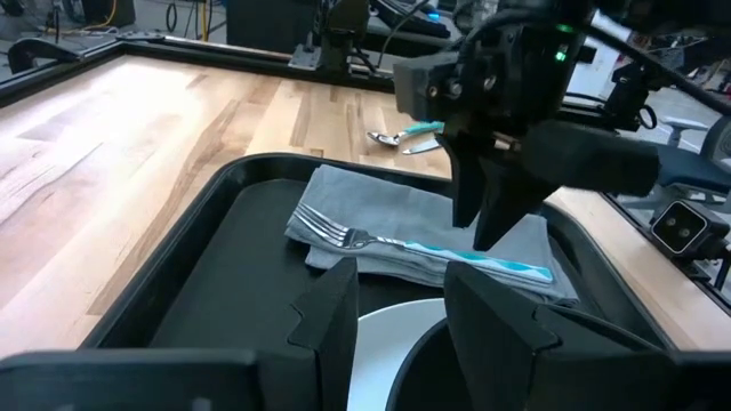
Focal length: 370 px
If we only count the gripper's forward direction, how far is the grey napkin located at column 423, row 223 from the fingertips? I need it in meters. Looks like 0.229 m.
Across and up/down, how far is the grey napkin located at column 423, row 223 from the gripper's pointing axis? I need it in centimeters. You'd move 4.1 cm right and 7.8 cm down.
